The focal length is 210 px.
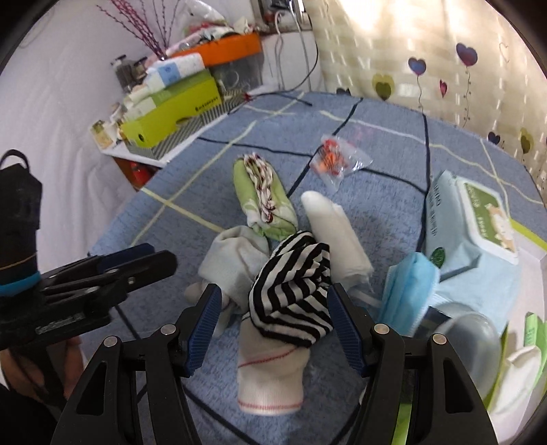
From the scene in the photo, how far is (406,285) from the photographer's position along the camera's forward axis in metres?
0.117

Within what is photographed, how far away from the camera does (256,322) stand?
0.399 ft

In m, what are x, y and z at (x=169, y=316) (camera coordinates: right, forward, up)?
(-0.104, 0.184, -0.085)

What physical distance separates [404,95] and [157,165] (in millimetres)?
618

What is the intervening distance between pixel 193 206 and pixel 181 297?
5.08 inches

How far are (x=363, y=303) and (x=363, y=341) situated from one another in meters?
0.103

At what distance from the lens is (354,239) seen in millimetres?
173

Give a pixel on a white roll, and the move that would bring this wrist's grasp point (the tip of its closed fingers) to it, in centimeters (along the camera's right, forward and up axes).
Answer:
[335,233], offset (5.3, 4.7, 3.6)

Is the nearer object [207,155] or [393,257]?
[393,257]

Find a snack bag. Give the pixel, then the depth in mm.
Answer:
[338, 161], 241 mm

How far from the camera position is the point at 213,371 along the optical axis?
147 mm

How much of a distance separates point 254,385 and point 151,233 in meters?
0.240

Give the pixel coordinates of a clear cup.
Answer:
[462,335]

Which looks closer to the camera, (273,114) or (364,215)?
(364,215)

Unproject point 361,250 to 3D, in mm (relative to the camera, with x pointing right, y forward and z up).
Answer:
(74, 164, -15)

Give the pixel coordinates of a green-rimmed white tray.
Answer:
[530,240]

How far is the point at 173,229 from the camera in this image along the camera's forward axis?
25.5 cm

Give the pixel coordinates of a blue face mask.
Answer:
(407, 291)

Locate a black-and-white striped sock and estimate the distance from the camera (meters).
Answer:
(291, 294), 0.128 meters

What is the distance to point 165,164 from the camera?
0.366m

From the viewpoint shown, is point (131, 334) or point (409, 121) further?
point (409, 121)

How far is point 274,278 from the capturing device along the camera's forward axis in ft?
0.432

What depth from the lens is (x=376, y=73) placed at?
0.361 meters
